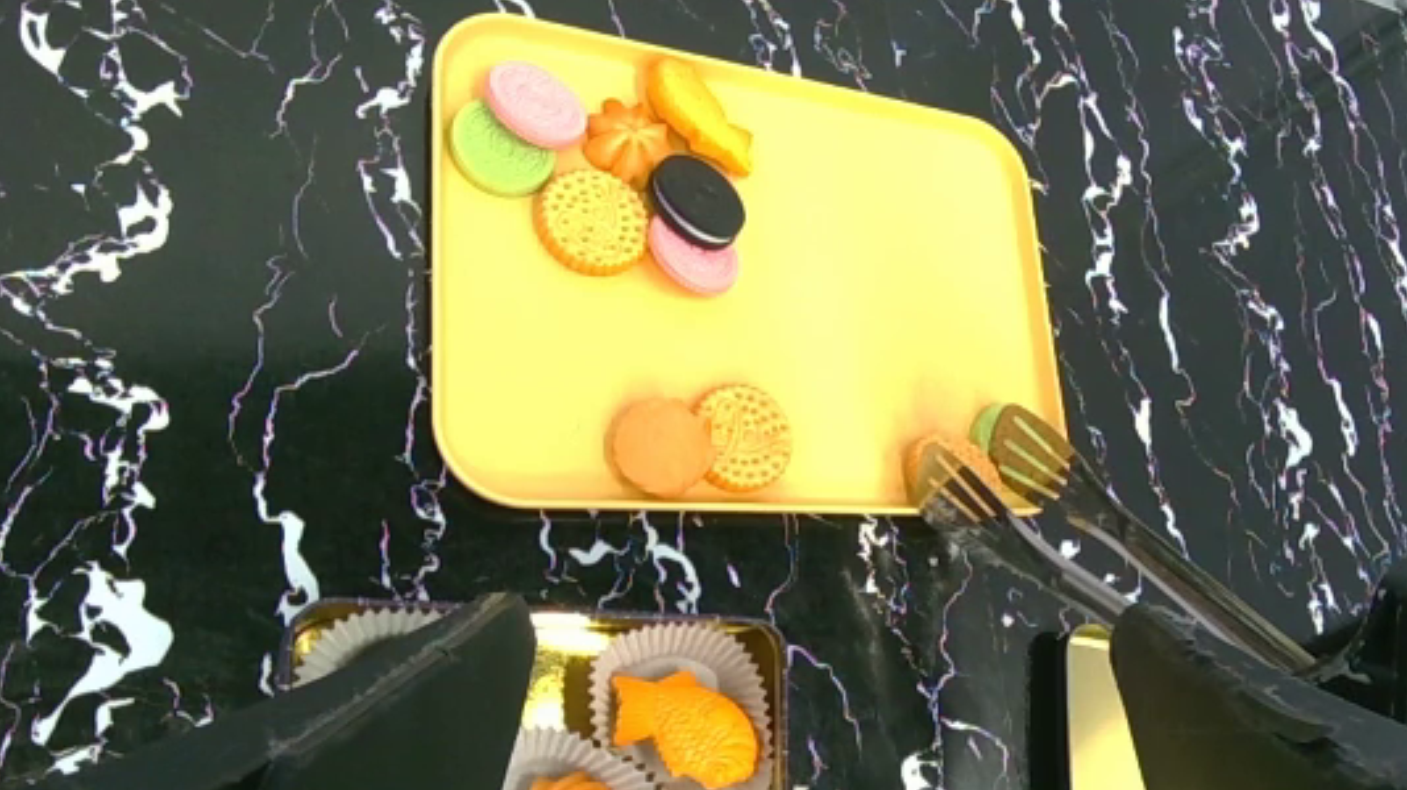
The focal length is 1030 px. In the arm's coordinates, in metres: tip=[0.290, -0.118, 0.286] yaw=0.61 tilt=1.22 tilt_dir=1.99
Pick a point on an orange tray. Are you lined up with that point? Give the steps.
Orange tray: pixel (860, 251)
Spot straight below the gripper: (497, 742)
Error right in the picture ≈ 0.148 m
Error up in the picture ≈ 0.245 m
Picture right, in the arm's axes = (cos(yaw), sin(yaw)) = (cos(0.61), sin(0.61)) = (0.820, 0.573)
Picture up, in the arm's axes = (-sin(yaw), cos(yaw)) = (-0.573, 0.820)
Move = error right * picture right + error up * picture up = 0.148 * (0.820, 0.573) + 0.245 * (-0.573, 0.820) = (-0.019, 0.286) m
Goal = tip + move = (0.290, -0.118) + (-0.019, 0.286) = (0.271, 0.168) m
Distance to move = sqrt((-0.019)^2 + 0.286^2) = 0.287 m
Lined up (within 0.02 m)? 0.287 >= 0.02, so no
